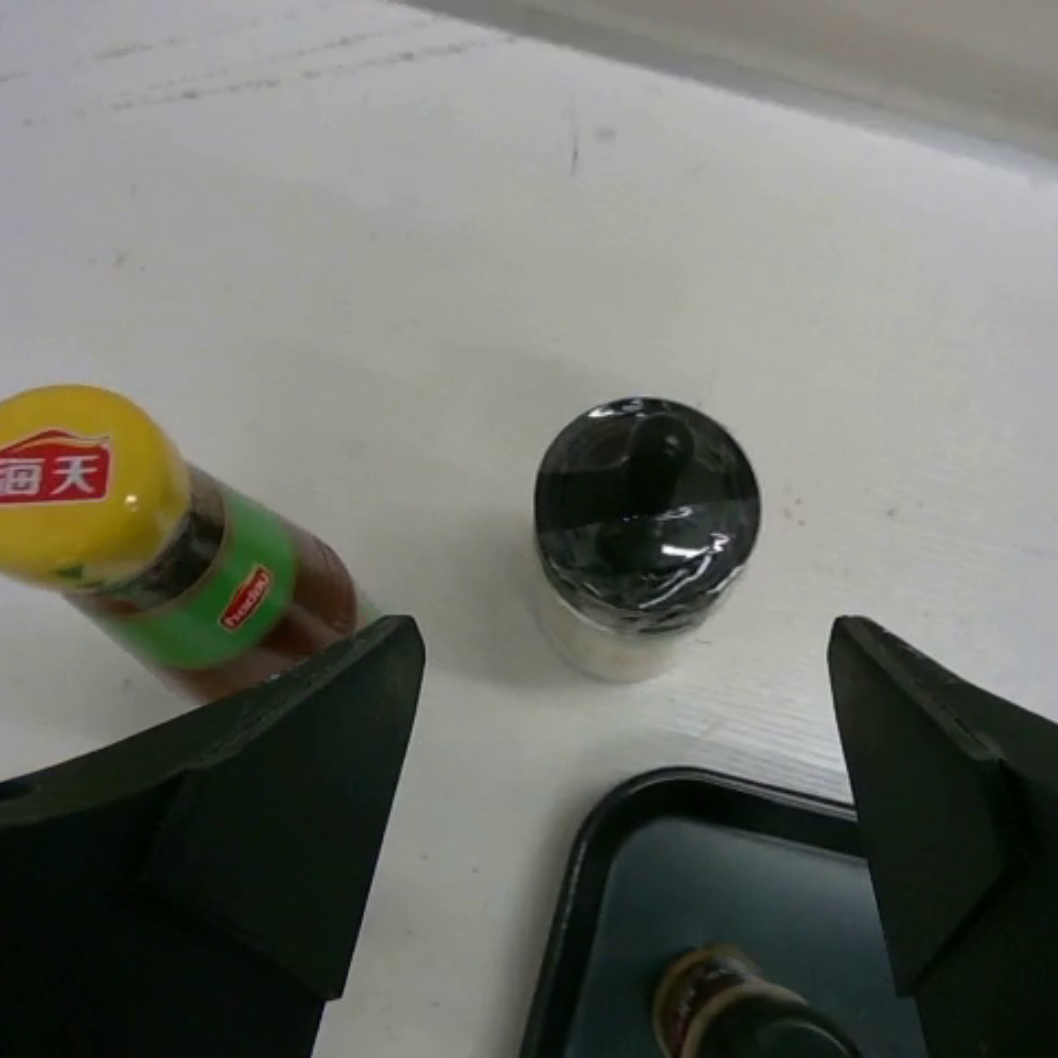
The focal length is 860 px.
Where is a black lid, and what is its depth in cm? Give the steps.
Position in the image: (649, 490)
Edges: (536, 514), (759, 514)
Size in the image = 759 − 536 = 223 px
Real size ≈ 5.9 cm
Distance = focal length × real size ÷ size in the image = 860 × 5.9 ÷ 223 = 22.8 cm
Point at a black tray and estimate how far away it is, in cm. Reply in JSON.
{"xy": [688, 858], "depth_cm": 30.5}
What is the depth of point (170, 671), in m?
0.188
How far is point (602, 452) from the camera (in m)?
0.230
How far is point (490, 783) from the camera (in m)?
0.306
